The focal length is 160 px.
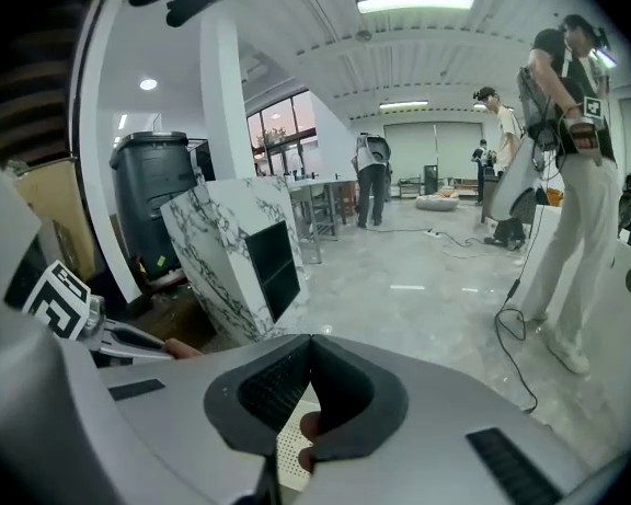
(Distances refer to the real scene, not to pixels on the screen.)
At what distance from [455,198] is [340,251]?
3009 millimetres

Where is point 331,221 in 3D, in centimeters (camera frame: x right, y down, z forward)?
(21.0, -40.6, 215.4)

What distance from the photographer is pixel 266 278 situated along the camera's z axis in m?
0.682

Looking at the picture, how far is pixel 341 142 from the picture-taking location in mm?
4815

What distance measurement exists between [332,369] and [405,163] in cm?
599.1

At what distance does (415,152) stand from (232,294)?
19.621ft

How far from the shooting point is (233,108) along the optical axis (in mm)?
886

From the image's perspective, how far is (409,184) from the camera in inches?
185.72

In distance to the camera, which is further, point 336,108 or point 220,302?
point 336,108

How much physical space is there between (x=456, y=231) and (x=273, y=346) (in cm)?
260.3

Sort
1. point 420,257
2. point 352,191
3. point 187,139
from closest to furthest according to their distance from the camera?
point 187,139, point 420,257, point 352,191

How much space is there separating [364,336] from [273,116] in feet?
25.095

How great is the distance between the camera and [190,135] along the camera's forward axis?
4.129 metres

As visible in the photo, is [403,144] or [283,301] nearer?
[283,301]

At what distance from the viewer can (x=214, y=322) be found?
82.7cm

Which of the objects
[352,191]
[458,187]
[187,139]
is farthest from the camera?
[458,187]

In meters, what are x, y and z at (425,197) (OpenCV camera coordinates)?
(2.447, -1.213, 3.206)

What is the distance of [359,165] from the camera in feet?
7.075

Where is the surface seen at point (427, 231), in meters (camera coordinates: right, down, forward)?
(1.469, -0.272, 1.929)

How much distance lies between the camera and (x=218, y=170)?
1040mm

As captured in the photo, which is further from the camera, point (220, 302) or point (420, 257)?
point (420, 257)

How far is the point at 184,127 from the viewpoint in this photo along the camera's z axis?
147.95 inches

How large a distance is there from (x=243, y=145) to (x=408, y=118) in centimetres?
554.6
